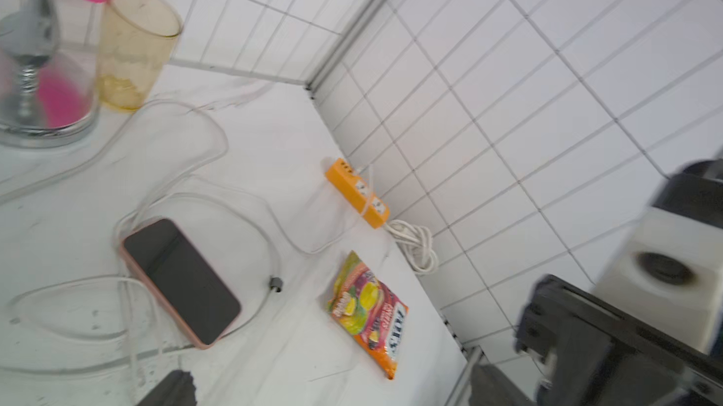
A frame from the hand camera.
What's your best estimate of how long the phone at pixel (x=164, y=260) is? approximately 148 mm
Estimate the true distance between the phone at pixel (x=164, y=260) and the snack packet at pixel (x=364, y=305). approximately 305 mm
nearer the camera? the phone at pixel (x=164, y=260) or the snack packet at pixel (x=364, y=305) the phone
